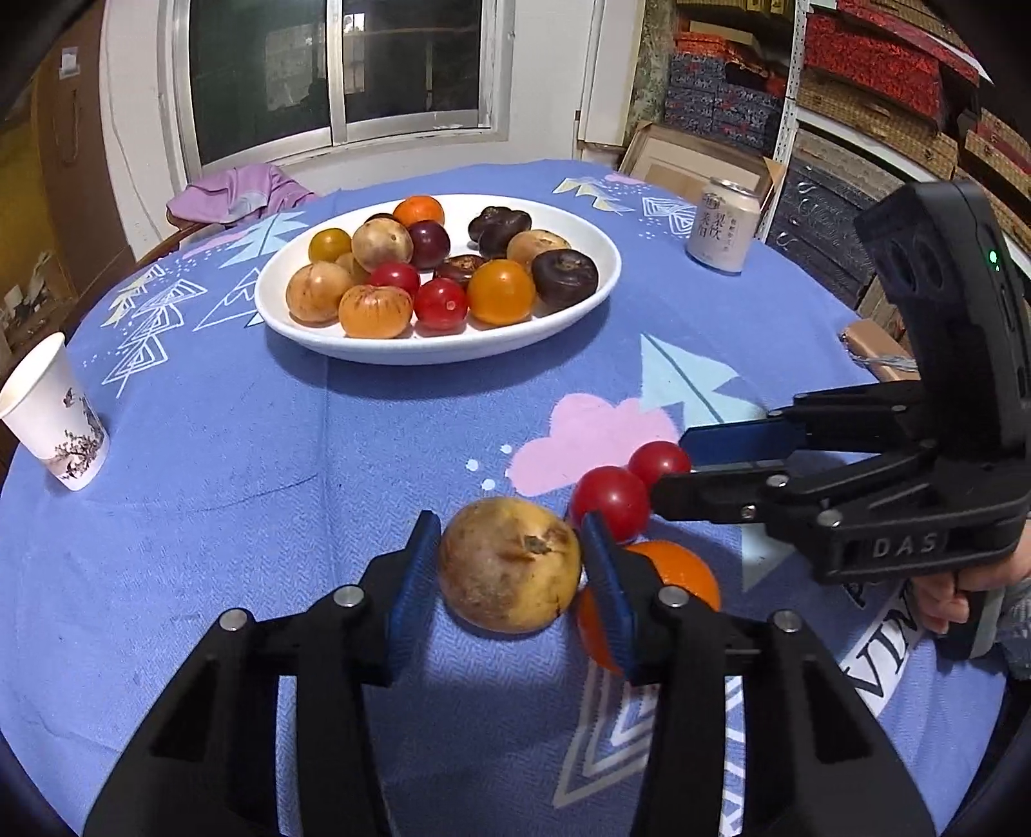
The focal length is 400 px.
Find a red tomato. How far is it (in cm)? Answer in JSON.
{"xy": [606, 489], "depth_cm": 13.9}
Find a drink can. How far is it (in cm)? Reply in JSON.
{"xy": [725, 225], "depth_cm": 30.3}
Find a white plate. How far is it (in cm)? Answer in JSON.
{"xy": [481, 341], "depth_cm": 17.5}
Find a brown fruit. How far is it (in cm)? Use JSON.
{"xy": [506, 559], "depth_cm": 10.6}
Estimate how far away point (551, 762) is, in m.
0.094
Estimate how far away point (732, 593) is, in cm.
13.4
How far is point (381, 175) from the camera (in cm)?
110.2
